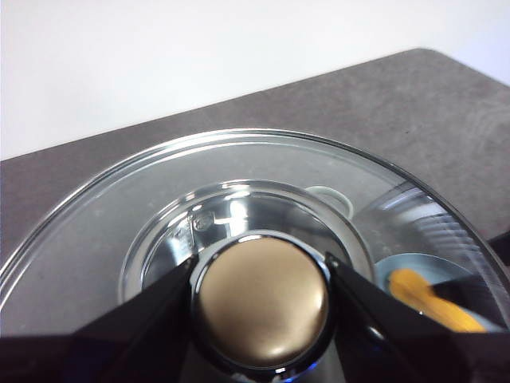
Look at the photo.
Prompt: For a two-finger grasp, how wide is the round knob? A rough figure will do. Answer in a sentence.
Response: The round knob measures 4cm across.

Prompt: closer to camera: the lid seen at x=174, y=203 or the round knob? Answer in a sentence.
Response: Between the lid seen at x=174, y=203 and the round knob, the lens is nearest to the round knob.

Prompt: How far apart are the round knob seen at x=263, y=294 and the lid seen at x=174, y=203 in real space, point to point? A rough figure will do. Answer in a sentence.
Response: In the real scene, the round knob seen at x=263, y=294 and the lid seen at x=174, y=203 are separated by 10cm, point to point.

